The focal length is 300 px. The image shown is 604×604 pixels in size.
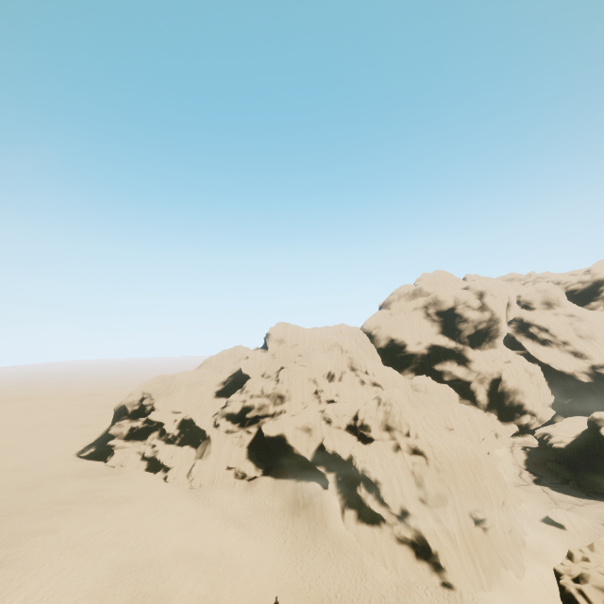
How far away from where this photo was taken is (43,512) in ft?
113

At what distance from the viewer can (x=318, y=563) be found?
2894 centimetres

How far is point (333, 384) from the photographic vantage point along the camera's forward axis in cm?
5906

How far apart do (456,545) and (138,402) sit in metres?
62.5

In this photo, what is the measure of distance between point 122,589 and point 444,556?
26424 mm

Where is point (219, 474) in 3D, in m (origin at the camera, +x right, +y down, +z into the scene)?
(-12.82, 26.73, 46.88)

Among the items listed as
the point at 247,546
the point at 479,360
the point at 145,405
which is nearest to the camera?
the point at 247,546

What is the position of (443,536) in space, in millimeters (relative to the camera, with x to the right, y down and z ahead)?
(13256, 22035, 28375)

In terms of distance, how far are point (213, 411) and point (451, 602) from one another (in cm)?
4764

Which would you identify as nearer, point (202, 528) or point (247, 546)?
point (247, 546)

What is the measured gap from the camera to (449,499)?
30.7 metres

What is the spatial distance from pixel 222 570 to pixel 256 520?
415 inches

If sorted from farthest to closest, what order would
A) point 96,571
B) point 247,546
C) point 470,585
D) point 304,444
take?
point 304,444, point 247,546, point 470,585, point 96,571

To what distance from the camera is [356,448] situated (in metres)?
41.1

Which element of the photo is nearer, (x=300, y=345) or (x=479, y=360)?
(x=300, y=345)

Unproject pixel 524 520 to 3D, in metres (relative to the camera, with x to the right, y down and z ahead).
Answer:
(29.14, 28.64, 39.59)

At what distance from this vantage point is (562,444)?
51.8 meters

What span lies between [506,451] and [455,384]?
1958cm

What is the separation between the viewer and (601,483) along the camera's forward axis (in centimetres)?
4538

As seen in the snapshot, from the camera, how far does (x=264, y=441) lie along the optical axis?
51.8 m

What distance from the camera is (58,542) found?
27062mm

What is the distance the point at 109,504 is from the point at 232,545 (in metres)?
17.8
